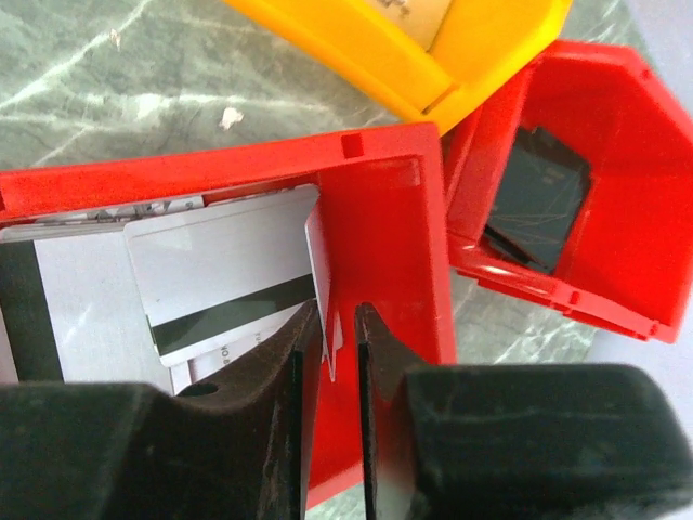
[request] Now determine: point (x=480, y=272) or point (x=127, y=153), which is farther from the camera? Answer in a sentence.
[reply] Of point (x=480, y=272) and point (x=127, y=153), the more remote from the camera is point (x=480, y=272).
[request] From where the camera sits, does point (x=427, y=354) lie nearer than point (x=272, y=327)?
[reply] Yes.
[request] If I'm looking through this camera, how far away is point (x=423, y=289)? Answer in a sentence.
[reply] Along the camera's viewing axis, point (x=423, y=289) is 6.2 in out.
[request] Tell me the distance between point (x=480, y=272) and point (x=266, y=132). Answer in a sentence.
[reply] The distance from point (x=480, y=272) to point (x=266, y=132) is 4.6 in.
[request] what depth is point (x=261, y=184) at
Answer in a sentence.
[reply] Seen from the camera, point (x=261, y=184) lies at a depth of 7.4 in.
[request] What's the as-the-crow-flies distance from point (x=272, y=327) to point (x=423, y=289)? Answer in a sentence.
[reply] The distance from point (x=272, y=327) to point (x=423, y=289) is 3.0 in.
